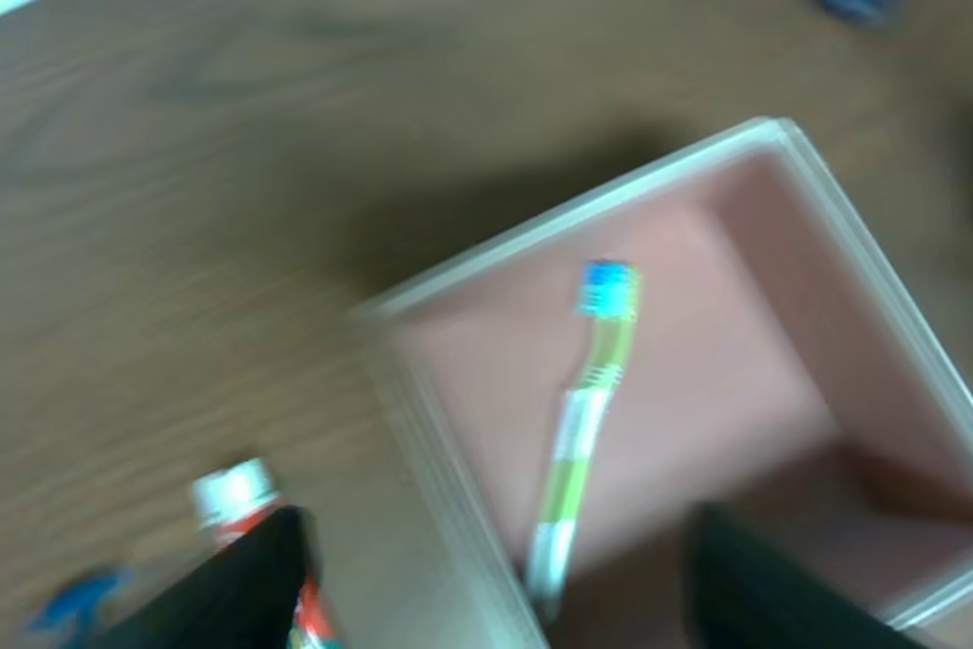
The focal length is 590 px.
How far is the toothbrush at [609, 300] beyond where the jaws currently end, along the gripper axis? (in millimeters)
226

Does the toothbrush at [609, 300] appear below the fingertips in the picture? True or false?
false

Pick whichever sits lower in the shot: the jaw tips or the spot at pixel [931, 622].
the spot at pixel [931, 622]

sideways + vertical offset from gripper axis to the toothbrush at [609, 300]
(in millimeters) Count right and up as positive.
70, -58

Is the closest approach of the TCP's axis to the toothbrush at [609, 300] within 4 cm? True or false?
false

